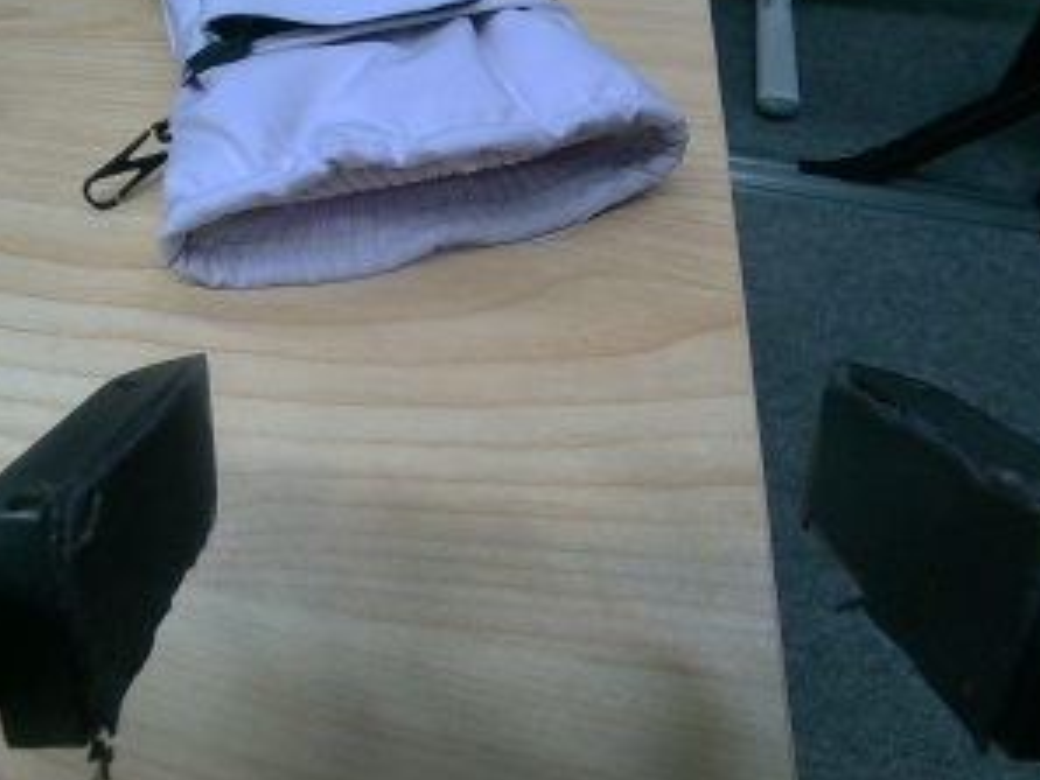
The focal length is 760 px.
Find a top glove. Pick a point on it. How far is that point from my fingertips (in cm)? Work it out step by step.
Where the fingertips would meet: at (493, 410), depth ≈ 11.2 cm
Top glove: at (411, 120), depth ≈ 15.8 cm
Ahead = object depth − fingertip depth = 15.8 − 11.2 = 4.6 cm
Right of the fingertips ≈ -1.3 cm
Down from the fingertips ≈ -5.8 cm
Distance = √(ahead² + right² + down²) = √(4.6² + (-1.3)² + (-5.8)²) = 7.5 cm
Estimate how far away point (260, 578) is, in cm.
12.5
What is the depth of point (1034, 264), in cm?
111.6
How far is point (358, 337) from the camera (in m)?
0.159
